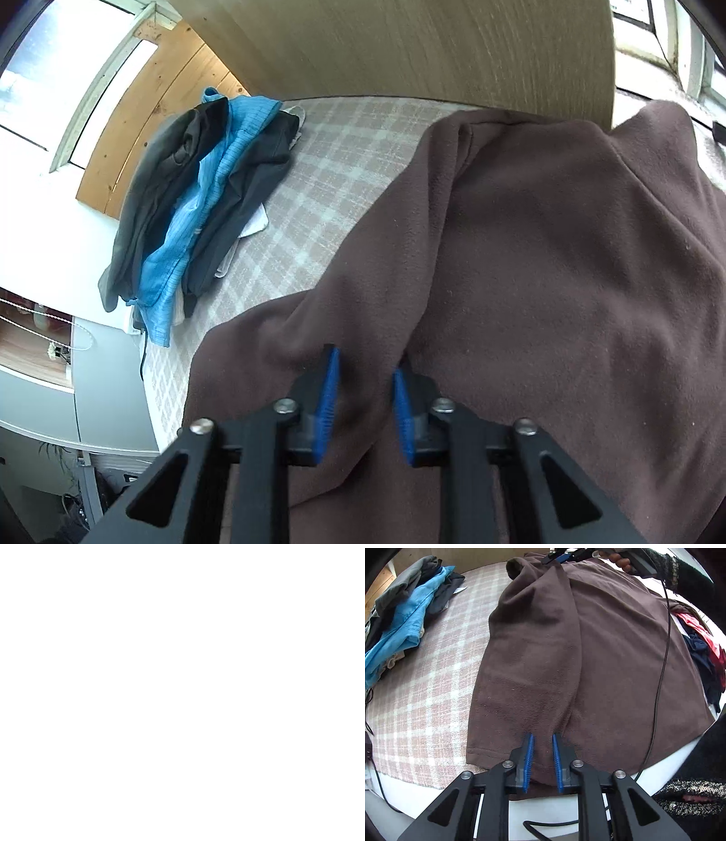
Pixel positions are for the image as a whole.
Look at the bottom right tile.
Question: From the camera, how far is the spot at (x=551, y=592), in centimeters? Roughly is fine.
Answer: 17 cm

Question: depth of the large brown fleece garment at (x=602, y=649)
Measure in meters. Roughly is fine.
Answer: 0.16 m

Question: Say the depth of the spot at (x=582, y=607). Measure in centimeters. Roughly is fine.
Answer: 18 cm

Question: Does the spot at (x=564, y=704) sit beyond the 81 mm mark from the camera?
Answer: yes

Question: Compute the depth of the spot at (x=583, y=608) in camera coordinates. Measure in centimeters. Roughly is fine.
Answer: 18 cm

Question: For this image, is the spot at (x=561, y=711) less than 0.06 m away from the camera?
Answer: no

